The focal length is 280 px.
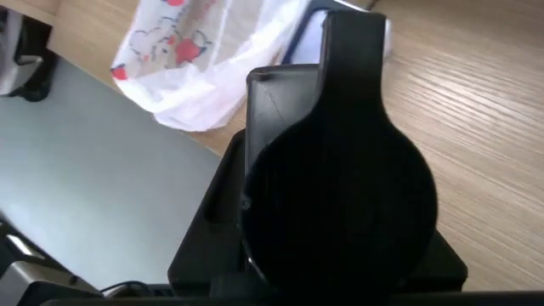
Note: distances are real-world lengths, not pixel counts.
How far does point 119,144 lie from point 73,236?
591 mm

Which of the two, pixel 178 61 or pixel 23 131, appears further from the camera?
pixel 23 131

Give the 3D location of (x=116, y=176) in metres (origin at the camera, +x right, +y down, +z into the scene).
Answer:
(-0.816, 0.142, 1.441)

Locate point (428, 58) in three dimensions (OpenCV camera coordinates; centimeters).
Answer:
(17.8, -10.3, 31.3)

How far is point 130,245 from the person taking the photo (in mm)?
1376

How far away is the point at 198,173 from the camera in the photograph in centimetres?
127.2

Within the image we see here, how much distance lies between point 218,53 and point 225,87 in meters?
0.099

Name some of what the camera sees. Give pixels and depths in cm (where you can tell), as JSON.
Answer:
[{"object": "bag", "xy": [204, 59], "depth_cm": 42.1}, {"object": "box", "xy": [282, 102]}]

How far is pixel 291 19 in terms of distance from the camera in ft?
1.076

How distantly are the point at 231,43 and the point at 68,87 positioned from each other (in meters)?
1.658

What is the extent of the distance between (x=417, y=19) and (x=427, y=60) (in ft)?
0.164

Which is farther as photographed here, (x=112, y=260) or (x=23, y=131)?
(x=23, y=131)

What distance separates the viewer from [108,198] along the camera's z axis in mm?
1446

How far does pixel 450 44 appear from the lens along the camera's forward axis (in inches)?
12.02

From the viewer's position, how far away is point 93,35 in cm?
51.2

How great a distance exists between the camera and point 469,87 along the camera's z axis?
0.297 meters

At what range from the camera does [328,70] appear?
0.184 feet

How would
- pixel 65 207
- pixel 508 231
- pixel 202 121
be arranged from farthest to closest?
pixel 65 207 → pixel 202 121 → pixel 508 231
